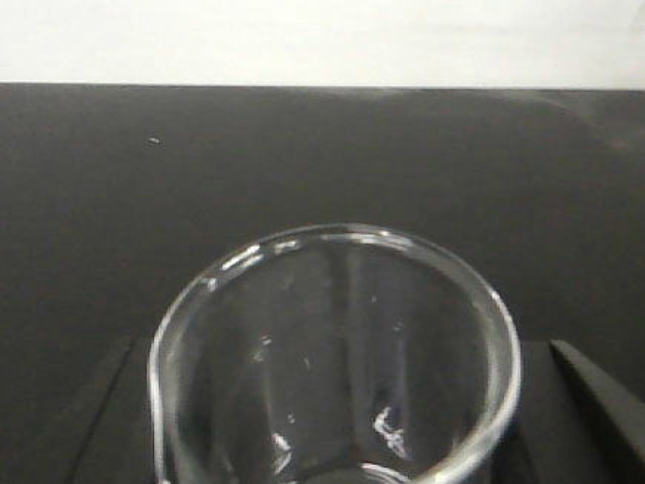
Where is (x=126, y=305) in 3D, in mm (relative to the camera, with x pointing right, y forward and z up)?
(-137, 523, -44)

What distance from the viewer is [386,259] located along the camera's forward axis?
0.128 metres

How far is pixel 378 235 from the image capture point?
130 millimetres

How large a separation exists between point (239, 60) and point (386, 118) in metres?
0.174

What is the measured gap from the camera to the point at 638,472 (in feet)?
0.269

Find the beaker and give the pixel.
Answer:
(332,385)

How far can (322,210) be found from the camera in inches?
24.84

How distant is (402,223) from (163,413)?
20.81 inches

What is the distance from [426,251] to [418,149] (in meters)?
0.610

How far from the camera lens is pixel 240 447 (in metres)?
0.126

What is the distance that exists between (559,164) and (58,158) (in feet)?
1.556

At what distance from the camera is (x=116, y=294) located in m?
0.532

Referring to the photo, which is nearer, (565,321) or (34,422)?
(34,422)

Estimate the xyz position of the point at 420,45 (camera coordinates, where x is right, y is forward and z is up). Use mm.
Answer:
(108, 801, 218)

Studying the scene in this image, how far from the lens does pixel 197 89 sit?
802 millimetres

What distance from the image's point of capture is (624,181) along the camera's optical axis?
0.691 meters

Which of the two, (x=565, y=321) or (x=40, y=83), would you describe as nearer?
(x=565, y=321)
